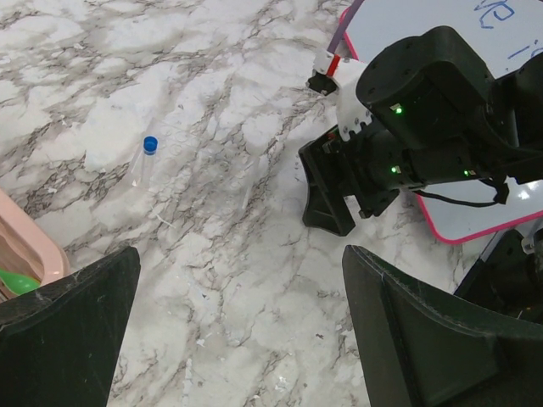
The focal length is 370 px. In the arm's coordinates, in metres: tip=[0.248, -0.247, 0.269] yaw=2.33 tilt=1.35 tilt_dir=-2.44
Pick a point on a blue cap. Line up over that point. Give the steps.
Blue cap: pixel (150, 142)
Going straight down, the gripper lands at: (179, 337)
Offset right in the picture ≈ -0.052 m
Offset up in the picture ≈ 0.163 m
Picture right, in the arm's axes = (cos(yaw), sin(yaw)) = (cos(2.33), sin(2.33)) = (-0.688, 0.725)
Picture up, in the arm's axes = (-sin(yaw), cos(yaw)) = (-0.725, -0.688)
Move = offset right × picture right + offset up × picture up = -0.052 × (-0.688, 0.725) + 0.163 × (-0.725, -0.688) = (-0.082, -0.150) m
Goal = tip + move = (0.248, -0.247) + (-0.082, -0.150) = (0.166, -0.397) m
Length of the move = √((-0.082)² + (-0.150)²) = 0.171 m
Already lined up (within 0.02 m)? 0.171 ≥ 0.02, so no
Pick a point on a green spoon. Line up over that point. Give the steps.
Green spoon: pixel (20, 283)
Going straight down, the gripper lands at: (179, 337)
Offset right in the picture ≈ -0.146 m
Offset up in the picture ≈ 0.036 m
Picture right, in the arm's axes = (cos(yaw), sin(yaw)) = (cos(2.33), sin(2.33)) = (-0.688, 0.725)
Picture up, in the arm's axes = (-sin(yaw), cos(yaw)) = (-0.725, -0.688)
Move = offset right × picture right + offset up × picture up = -0.146 × (-0.688, 0.725) + 0.036 × (-0.725, -0.688) = (0.074, -0.131) m
Goal = tip + move = (0.248, -0.247) + (0.074, -0.131) = (0.322, -0.378) m
Length of the move = √(0.074² + (-0.131)²) = 0.150 m
Already lined up (within 0.02 m)? 0.150 ≥ 0.02, so no
